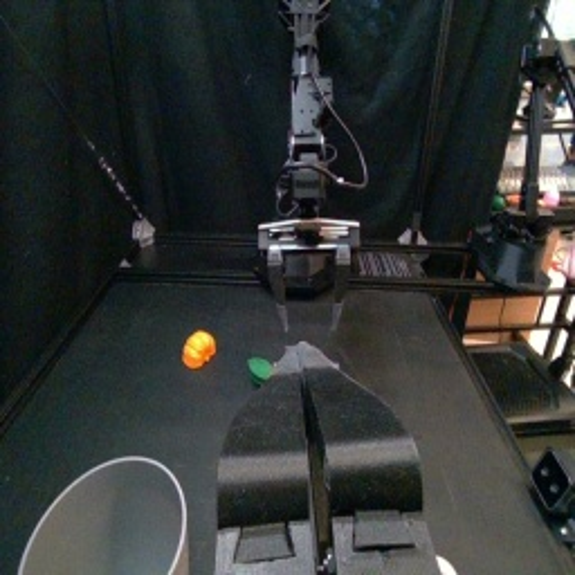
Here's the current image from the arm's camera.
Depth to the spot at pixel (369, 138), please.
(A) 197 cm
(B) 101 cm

(B) 101 cm

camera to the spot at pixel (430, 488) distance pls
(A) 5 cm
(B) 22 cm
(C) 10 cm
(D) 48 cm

(D) 48 cm

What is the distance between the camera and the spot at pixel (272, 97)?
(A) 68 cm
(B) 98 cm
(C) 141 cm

(B) 98 cm

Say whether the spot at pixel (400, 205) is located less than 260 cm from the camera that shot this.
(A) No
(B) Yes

(B) Yes

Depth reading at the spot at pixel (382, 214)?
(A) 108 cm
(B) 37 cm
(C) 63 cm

(A) 108 cm

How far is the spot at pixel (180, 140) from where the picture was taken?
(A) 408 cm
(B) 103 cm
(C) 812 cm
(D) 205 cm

(B) 103 cm

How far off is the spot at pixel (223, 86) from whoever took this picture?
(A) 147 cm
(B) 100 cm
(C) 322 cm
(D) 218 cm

(B) 100 cm

